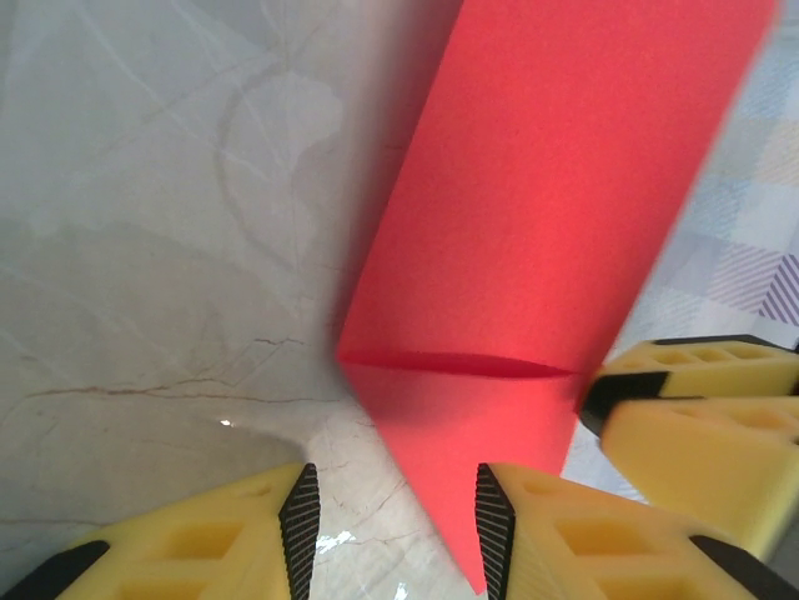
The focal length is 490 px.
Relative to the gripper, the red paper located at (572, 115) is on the right.
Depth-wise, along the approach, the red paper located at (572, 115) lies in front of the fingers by 4 cm.
